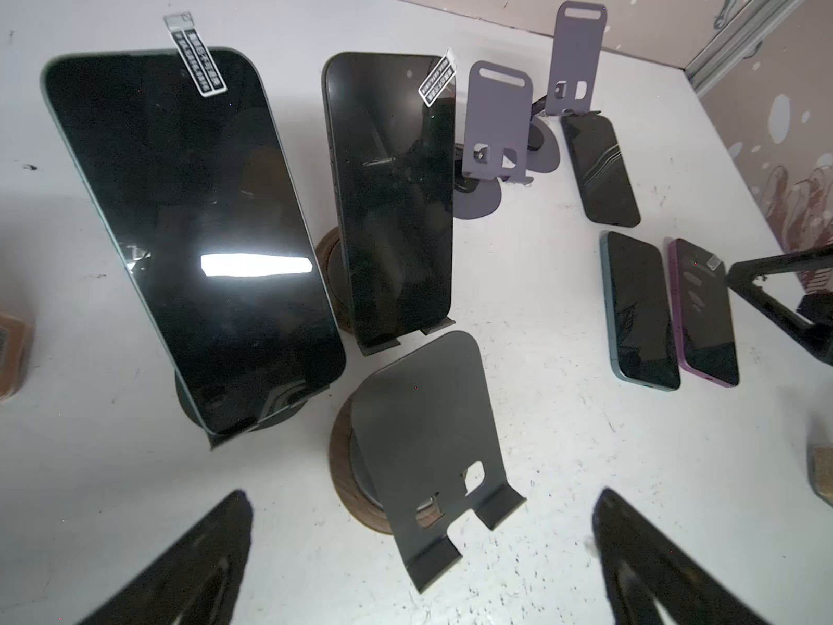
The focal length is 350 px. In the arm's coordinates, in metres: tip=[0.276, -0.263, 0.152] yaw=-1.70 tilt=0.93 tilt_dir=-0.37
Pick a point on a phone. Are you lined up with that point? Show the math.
Phone: at (638, 317)
Where the gripper would land if lowered vertically: (346, 491)
Gap right in the image ≈ 0.264 m
Gap up in the image ≈ 0.134 m
Image right, in the arm's axes = (cos(yaw), sin(yaw)) = (cos(-1.70), sin(-1.70)) = (-0.129, -0.992)
Image up, in the arm's axes = (-sin(yaw), cos(yaw)) = (0.992, -0.129)
Move = gap right · image right + gap up · image up = 0.264 · (-0.129, -0.992) + 0.134 · (0.992, -0.129) = (0.099, -0.279) m
Goal = tip + move = (0.276, -0.263) + (0.099, -0.279) = (0.375, -0.542) m
Distance to move = √(0.099² + (-0.279)²) = 0.296 m
Lined up (within 0.02 m)? 0.296 ≥ 0.02, so no
